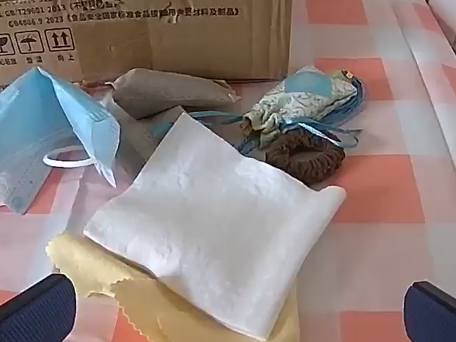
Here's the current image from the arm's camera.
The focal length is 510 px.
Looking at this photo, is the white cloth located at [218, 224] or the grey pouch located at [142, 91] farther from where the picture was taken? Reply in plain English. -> In terms of distance to the camera, between the white cloth located at [218, 224] and the grey pouch located at [142, 91] the larger belongs to the grey pouch.
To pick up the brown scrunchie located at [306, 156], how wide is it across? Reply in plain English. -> In reality, the brown scrunchie located at [306, 156] is 4.1 cm wide.
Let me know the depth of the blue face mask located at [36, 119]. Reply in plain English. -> The distance from the camera to the blue face mask located at [36, 119] is 29.7 cm.
